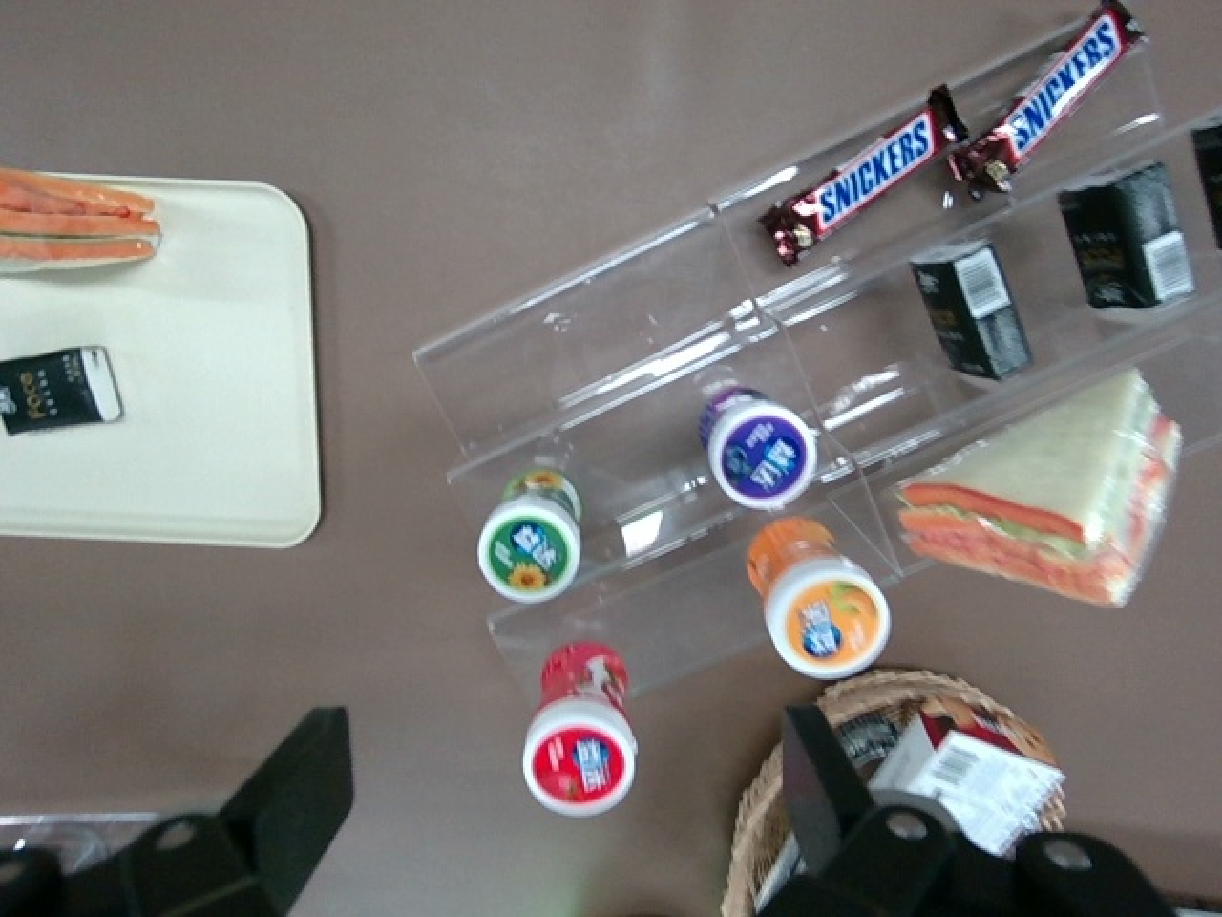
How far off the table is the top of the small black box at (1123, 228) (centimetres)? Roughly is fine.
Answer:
14 cm
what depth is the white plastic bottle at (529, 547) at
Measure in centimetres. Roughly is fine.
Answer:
39 cm
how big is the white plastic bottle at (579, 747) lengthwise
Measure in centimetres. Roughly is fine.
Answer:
9 cm
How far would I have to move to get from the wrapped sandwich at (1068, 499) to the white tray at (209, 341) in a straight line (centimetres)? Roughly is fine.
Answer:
55 cm
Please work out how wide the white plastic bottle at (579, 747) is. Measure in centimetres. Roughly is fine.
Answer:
5 cm
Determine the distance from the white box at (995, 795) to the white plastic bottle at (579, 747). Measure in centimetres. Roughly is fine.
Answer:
31 cm
